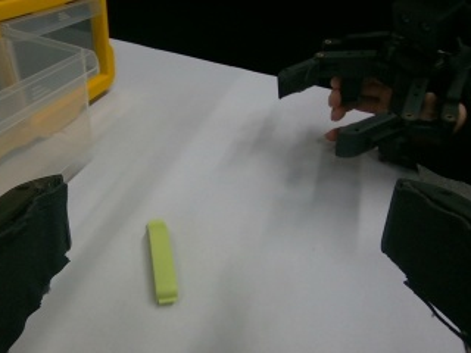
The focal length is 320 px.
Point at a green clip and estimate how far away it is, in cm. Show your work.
Position in the image: (161, 262)
Edges: (149, 263), (175, 260)
Size in the image = √((175 - 149)² + (263 - 260)²) = 26 px
Physical size ≈ 1.6 cm
Distance from the camera = focal length · physical size / size in the image = 320 · 1.6 / 26 = 19.7 cm
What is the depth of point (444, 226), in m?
0.07
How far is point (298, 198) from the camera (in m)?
0.28
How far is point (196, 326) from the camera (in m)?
0.19
